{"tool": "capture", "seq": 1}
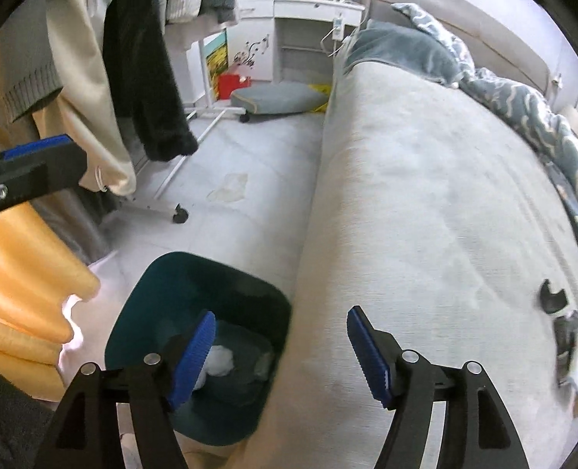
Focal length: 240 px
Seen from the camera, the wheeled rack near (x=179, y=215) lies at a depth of 66.3cm.
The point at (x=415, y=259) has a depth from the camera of 15.2cm.
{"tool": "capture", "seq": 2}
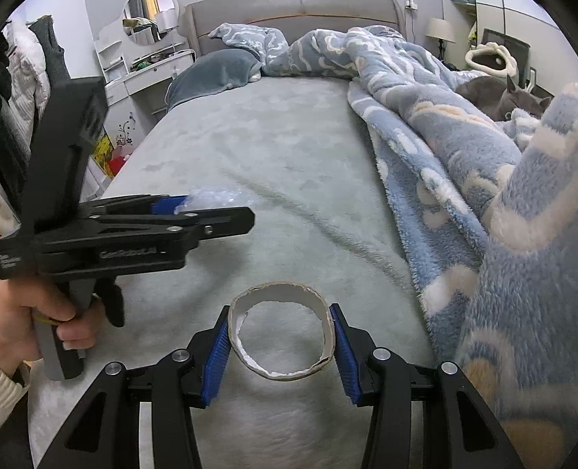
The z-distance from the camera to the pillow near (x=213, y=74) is 76.4cm.
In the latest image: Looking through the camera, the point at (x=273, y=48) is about 84.6cm away.
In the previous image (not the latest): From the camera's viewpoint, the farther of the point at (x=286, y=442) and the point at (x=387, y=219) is the point at (x=387, y=219).
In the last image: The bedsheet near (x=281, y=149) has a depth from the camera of 32.3cm.
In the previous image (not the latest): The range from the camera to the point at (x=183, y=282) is 36.0cm.
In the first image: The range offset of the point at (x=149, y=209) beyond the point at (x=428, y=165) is 44.4cm.
